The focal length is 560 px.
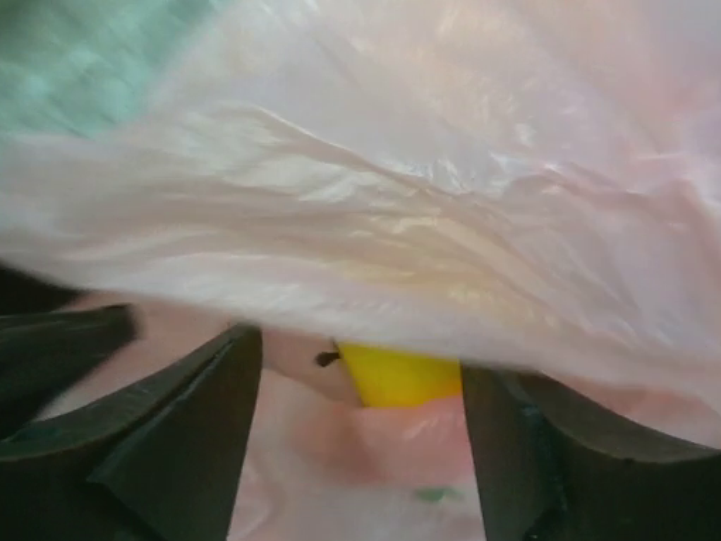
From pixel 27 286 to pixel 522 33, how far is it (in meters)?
0.185

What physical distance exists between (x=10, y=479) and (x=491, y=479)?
0.084 meters

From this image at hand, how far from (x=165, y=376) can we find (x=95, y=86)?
0.213m

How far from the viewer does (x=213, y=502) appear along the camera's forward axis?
113 millimetres

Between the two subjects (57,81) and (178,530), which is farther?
(57,81)

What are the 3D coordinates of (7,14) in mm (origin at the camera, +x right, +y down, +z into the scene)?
(-174, -126, 276)

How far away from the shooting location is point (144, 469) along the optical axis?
0.081 m

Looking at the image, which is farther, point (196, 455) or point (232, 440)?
point (232, 440)

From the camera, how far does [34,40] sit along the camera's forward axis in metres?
0.273

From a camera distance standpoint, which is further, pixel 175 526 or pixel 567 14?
pixel 567 14

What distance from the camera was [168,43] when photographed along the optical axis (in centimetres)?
25.3

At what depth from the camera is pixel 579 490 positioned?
60 mm

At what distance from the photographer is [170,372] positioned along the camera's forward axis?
107 mm

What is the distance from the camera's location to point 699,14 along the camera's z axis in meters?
0.195

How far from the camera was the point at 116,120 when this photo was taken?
0.863 ft

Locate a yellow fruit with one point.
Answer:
(395, 376)

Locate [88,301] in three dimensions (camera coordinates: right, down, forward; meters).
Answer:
(-0.080, 0.009, 0.164)
